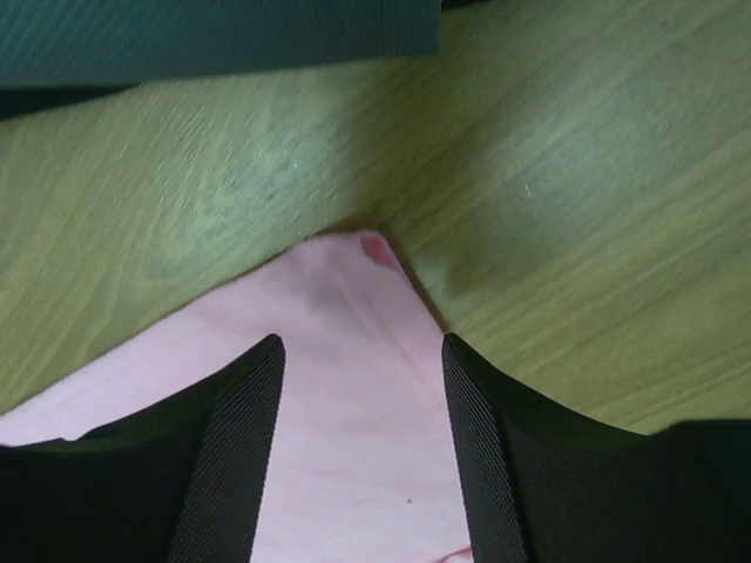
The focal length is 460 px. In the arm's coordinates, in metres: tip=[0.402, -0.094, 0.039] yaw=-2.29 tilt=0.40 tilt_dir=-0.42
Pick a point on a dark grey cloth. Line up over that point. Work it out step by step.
Dark grey cloth: pixel (212, 28)
Going straight down, the gripper lands at: (369, 308)
Gap right in the picture: about -0.016 m
Gap up in the picture: about 0.090 m
Picture right, in the arm's axes = (cos(yaw), sin(yaw)) = (cos(-2.29), sin(-2.29)) = (-0.659, -0.752)
Picture up, in the arm's axes = (-sin(yaw), cos(yaw)) = (0.752, -0.659)
Move = gap right * picture right + gap up * picture up = -0.016 * (-0.659, -0.752) + 0.090 * (0.752, -0.659) = (0.078, -0.047) m
Goal = tip + move = (0.402, -0.094) + (0.078, -0.047) = (0.480, -0.141) m
Length of the move = sqrt(0.078^2 + (-0.047)^2) = 0.091 m
Lined up before moving (within 0.02 m)? 0.091 >= 0.02, so no
